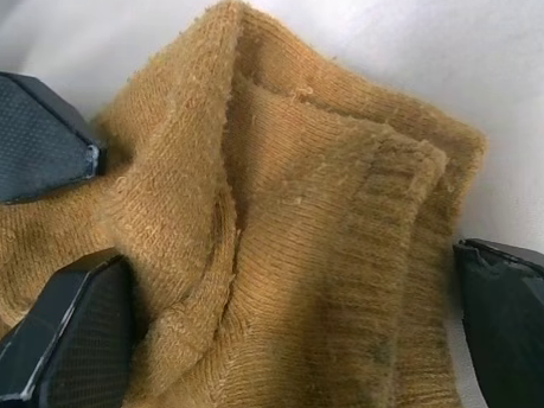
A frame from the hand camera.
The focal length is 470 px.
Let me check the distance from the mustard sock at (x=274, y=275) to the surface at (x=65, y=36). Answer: Straight line: 13.2 cm.
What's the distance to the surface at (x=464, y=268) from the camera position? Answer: It's roughly 8.8 cm from the lens.
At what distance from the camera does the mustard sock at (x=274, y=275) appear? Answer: Around 8.5 cm.
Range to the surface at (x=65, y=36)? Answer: The camera is 16.6 cm from the surface at (x=65, y=36).
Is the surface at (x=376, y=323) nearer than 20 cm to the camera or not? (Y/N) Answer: Y
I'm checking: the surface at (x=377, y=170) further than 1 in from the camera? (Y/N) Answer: Y
